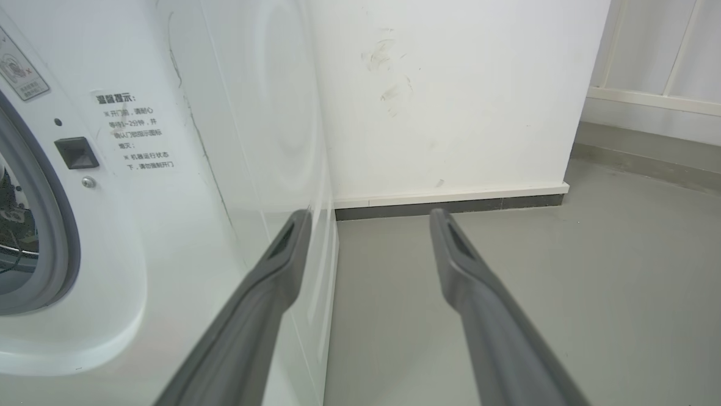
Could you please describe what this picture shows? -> A gripper's two grey fingers reach over a plain grey floor, with a white front-loading washing machine on the left and white walls behind.
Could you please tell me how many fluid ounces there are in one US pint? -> There are 16 US fluid ounces in one US pint.
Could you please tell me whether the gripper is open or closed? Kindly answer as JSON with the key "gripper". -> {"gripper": "open"}
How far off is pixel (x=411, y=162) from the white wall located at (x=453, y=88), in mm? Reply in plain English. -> The distance is about 218 mm.
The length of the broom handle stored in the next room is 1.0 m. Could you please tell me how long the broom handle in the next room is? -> The broom handle is 1.0 m long.
